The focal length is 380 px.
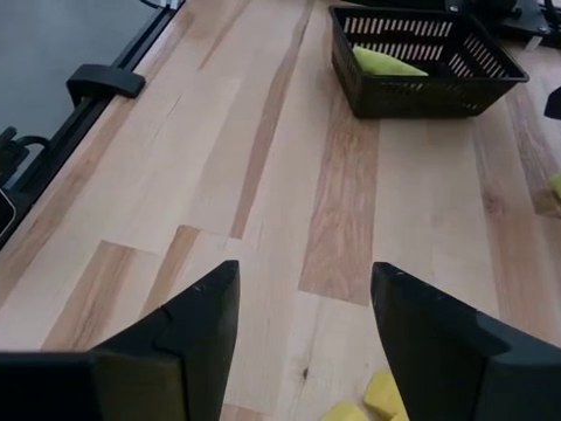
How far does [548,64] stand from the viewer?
0.46 metres

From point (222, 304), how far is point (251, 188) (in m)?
0.21

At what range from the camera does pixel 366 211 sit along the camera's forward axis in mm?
288

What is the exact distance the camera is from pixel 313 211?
0.923ft

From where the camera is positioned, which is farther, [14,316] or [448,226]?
[448,226]

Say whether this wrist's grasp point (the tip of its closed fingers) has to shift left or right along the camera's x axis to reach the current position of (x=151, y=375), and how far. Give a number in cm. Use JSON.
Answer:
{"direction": "left", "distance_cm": 2.4}

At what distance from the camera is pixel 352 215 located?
0.932 ft

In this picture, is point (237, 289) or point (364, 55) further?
point (364, 55)

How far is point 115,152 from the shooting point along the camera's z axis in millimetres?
288

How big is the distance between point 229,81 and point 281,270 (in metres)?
0.20

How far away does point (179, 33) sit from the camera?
0.39m

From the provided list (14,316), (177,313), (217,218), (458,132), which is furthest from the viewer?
(458,132)

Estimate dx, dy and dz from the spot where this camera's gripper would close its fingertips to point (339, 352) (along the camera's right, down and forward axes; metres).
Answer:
(0.027, 0.064, 0.113)

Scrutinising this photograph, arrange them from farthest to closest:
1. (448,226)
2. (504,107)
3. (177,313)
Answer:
1. (504,107)
2. (448,226)
3. (177,313)

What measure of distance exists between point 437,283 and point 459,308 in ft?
0.65

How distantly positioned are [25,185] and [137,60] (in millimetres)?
163

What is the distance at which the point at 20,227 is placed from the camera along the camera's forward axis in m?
0.24

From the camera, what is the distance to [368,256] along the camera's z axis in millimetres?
265

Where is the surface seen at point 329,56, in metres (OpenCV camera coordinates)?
(0.052, -0.164, 0.406)

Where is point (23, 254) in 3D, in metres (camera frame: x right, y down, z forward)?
(-0.159, 0.027, 0.230)

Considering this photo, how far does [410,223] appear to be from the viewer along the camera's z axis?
0.29 metres

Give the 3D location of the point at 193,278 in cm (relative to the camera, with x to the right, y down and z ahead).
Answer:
(-5.5, 4.3, 23.6)

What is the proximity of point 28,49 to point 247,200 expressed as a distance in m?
1.90

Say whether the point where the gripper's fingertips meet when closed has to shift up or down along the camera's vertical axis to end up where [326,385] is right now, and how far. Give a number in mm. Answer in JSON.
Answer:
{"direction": "down", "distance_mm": 78}

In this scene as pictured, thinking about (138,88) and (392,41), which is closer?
(138,88)

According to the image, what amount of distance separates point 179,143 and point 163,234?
8.6 cm

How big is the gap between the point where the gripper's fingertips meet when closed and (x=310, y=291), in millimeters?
138
